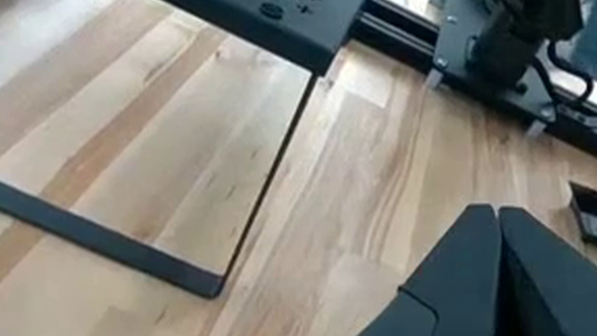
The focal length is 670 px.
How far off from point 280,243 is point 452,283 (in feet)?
1.067

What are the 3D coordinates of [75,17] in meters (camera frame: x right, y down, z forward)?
(-0.148, -0.103, 0.492)

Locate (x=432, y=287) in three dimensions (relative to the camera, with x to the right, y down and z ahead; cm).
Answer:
(1.5, 1.3, 7.4)

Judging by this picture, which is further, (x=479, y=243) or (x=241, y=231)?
(x=241, y=231)

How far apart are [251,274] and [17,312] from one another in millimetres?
108

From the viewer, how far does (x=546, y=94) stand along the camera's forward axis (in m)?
0.615

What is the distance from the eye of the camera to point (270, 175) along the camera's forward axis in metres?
0.423

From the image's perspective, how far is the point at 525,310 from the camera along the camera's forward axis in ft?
0.259

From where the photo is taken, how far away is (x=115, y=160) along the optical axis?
40.3 cm

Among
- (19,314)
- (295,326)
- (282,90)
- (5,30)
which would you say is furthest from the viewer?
(282,90)

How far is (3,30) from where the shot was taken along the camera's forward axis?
17.94 inches

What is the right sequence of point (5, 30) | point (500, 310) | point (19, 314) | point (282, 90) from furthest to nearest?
point (282, 90)
point (5, 30)
point (19, 314)
point (500, 310)

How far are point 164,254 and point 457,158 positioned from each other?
25.6 cm

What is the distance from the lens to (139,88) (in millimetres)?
458

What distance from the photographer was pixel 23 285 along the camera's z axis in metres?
0.329

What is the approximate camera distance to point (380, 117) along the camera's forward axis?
532 millimetres

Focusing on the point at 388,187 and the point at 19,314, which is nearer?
the point at 19,314

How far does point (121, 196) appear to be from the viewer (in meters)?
0.385

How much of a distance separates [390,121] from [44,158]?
0.251m

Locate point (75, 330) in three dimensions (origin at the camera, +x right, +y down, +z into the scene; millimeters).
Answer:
(-93, 69, 321)

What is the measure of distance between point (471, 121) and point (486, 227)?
503 millimetres

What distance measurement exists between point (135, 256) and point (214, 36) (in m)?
0.230
